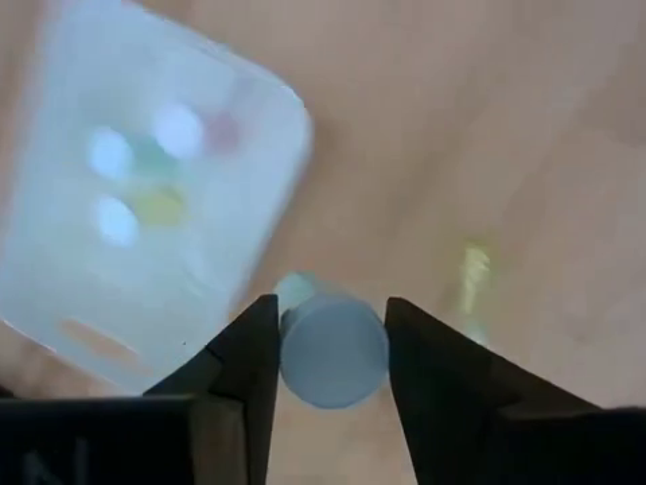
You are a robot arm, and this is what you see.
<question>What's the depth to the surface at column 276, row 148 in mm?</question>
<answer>~279 mm</answer>
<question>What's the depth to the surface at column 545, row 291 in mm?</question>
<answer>~283 mm</answer>
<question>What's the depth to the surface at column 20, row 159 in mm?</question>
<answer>~300 mm</answer>
